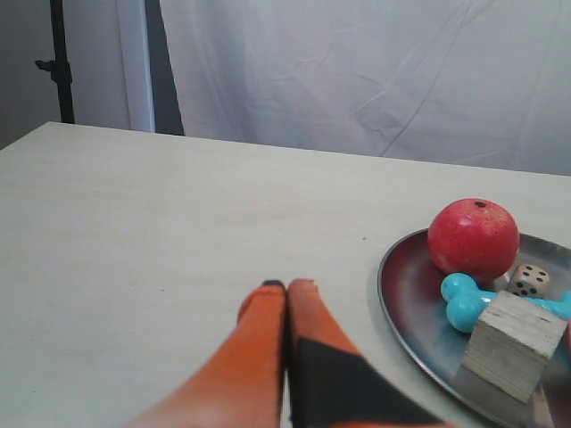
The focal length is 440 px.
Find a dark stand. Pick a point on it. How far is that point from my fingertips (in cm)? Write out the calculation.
Where the fingertips would meet: at (290, 311), depth ≈ 12.0 cm
Dark stand: at (62, 62), depth ≈ 73.6 cm
Forward = object depth - fingertip depth = 73.6 - 12.0 = 61.6 cm
Right of the fingertips ≈ -37.0 cm
Down from the fingertips ≈ -25.0 cm
Distance = sqrt(forward^2 + right^2 + down^2) = sqrt(61.6^2 + (-37.0)^2 + (-25.0)^2) = 76.1 cm
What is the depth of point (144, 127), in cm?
110.4
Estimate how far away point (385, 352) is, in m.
0.358
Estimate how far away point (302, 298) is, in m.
0.103
